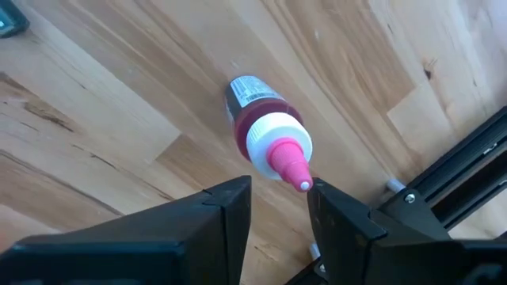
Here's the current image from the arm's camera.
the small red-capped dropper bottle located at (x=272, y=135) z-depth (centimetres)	10.3
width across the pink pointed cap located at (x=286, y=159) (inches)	0.5
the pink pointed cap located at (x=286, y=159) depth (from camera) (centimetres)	9.6
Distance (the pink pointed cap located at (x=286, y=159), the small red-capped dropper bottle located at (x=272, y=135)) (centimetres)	1.2
